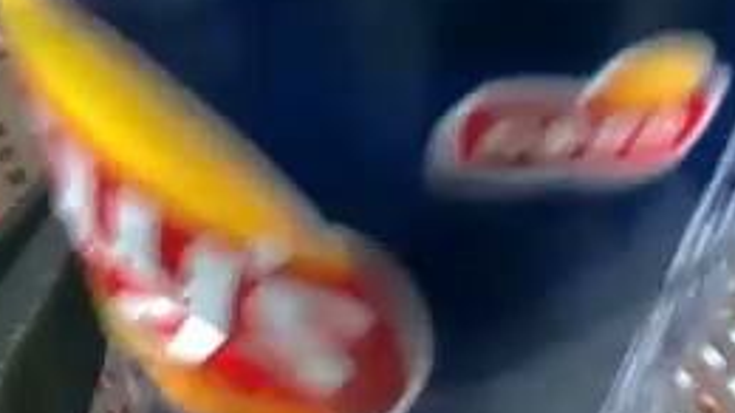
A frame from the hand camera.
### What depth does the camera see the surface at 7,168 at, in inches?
About 11.6 in from the camera.

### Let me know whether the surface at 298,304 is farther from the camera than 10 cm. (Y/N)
N

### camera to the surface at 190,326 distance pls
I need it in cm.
The surface at 190,326 sits about 7.9 cm away.

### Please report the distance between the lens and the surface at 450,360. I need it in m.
About 0.076 m.

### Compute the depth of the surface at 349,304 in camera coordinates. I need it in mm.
Estimated at 71 mm.

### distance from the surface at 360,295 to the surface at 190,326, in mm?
About 17 mm.

